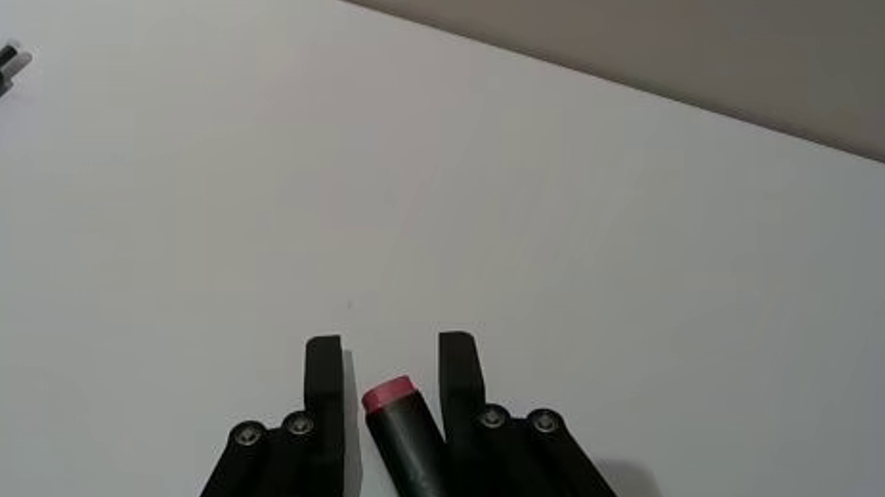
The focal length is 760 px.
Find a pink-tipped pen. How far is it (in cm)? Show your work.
Pixel: (402, 440)
Opposite edges: (385, 462), (441, 438)
Size in the image = √((441 − 385)² + (462 − 438)²) = 61 px
True size ≈ 1.3 cm
Depth = focal length × true size ÷ size in the image = 760 × 1.3 ÷ 61 = 16.2 cm
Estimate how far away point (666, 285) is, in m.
0.220
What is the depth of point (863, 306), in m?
0.219
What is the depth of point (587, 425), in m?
0.192
